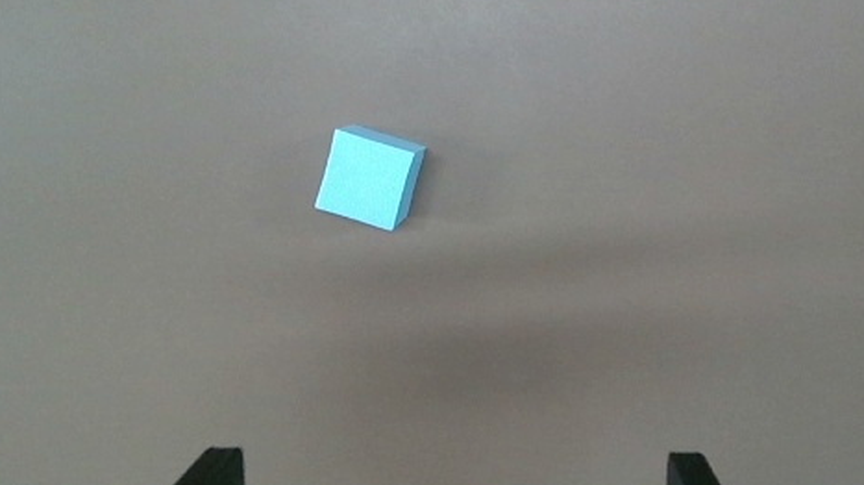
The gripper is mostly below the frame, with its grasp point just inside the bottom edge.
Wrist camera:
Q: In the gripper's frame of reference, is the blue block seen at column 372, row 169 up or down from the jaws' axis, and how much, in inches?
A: 2 in up
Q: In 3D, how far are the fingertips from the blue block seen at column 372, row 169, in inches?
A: 15 in
